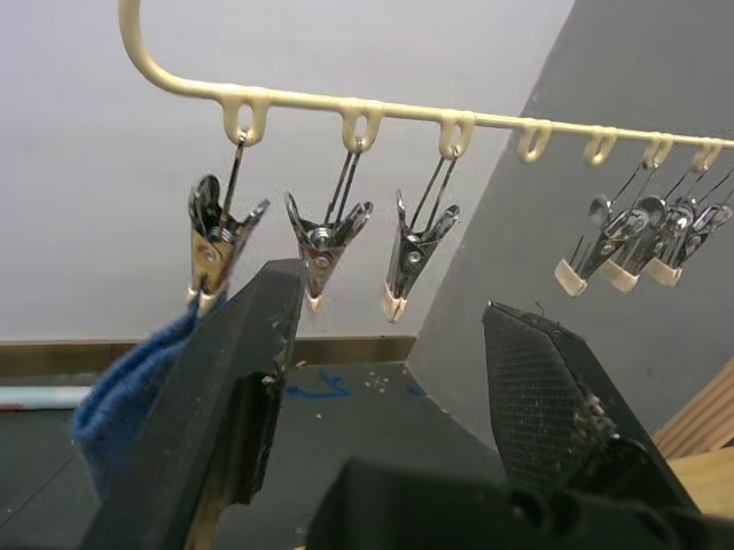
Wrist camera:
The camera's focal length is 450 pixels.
(1) Which is closer to where the photo was taken from, the spot at (270, 291) or the spot at (384, 111)?
Solution: the spot at (270, 291)
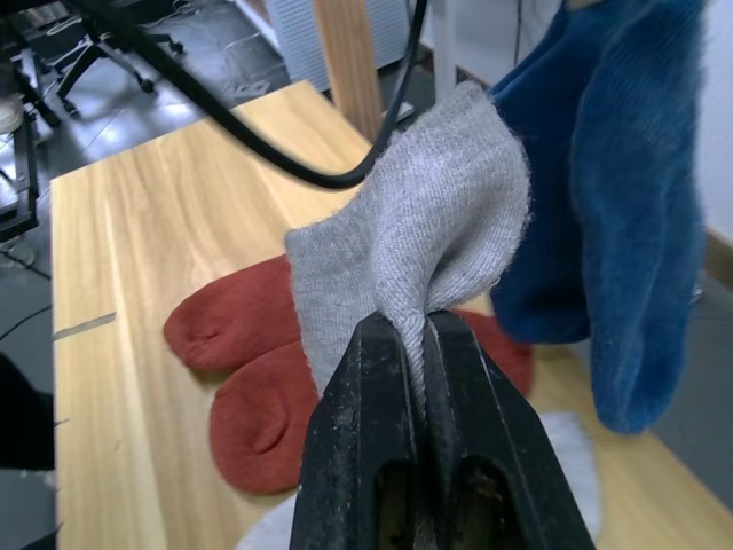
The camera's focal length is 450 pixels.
(2) Which is closer to where the photo was taken from, the spot at (631, 532) or the spot at (444, 224)?
Solution: the spot at (444, 224)
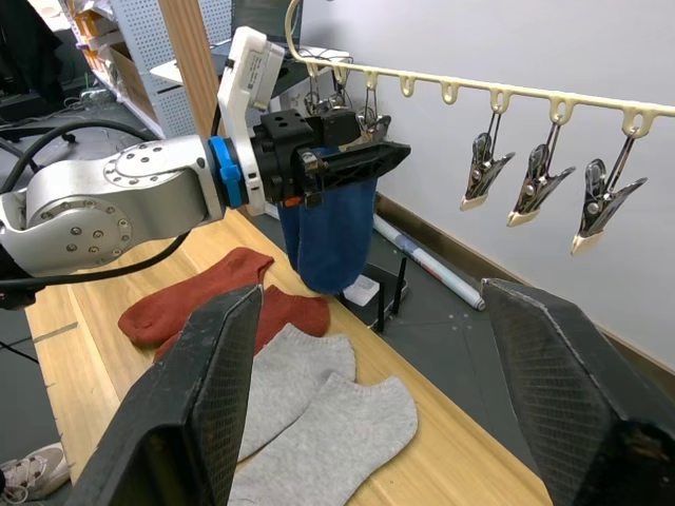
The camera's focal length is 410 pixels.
(3) Which is closer to where the photo was taken from, the spot at (182, 46) or the spot at (542, 302)?
Solution: the spot at (542, 302)
